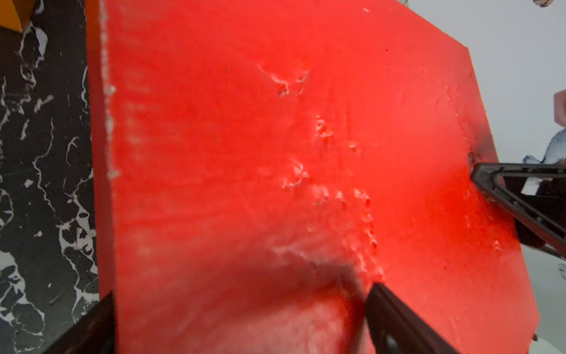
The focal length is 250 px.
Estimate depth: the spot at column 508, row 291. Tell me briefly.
The distance from the camera to the spot at column 508, row 291 is 22.5 cm.
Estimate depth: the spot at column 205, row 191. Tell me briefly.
The distance from the camera to the spot at column 205, row 191 is 7.3 cm.
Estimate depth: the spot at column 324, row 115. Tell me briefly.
The distance from the camera to the spot at column 324, row 115 is 11.0 cm.
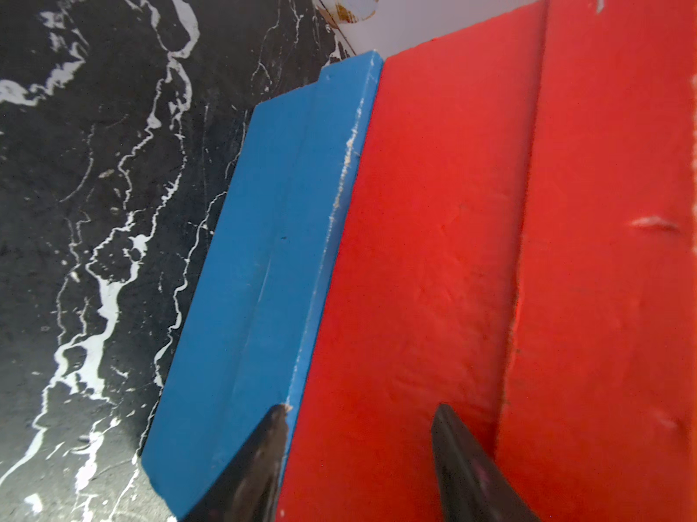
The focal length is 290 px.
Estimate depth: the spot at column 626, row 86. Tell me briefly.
The distance from the camera to the spot at column 626, row 86 is 8.6 cm.
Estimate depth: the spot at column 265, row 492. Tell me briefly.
The distance from the camera to the spot at column 265, row 492 is 7.2 cm.
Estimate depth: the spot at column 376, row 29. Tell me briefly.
The distance from the camera to the spot at column 376, row 29 is 32.1 cm.
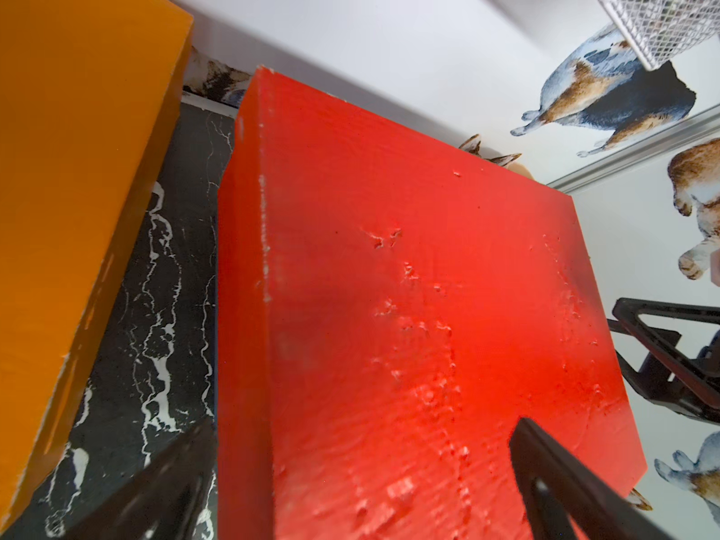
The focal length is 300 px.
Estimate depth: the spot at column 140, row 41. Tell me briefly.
The distance from the camera to the spot at column 140, row 41 is 22.6 cm.
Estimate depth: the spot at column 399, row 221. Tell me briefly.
The distance from the camera to the spot at column 399, row 221 is 16.3 cm.
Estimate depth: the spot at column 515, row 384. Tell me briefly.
The distance from the camera to the spot at column 515, row 384 is 18.5 cm.
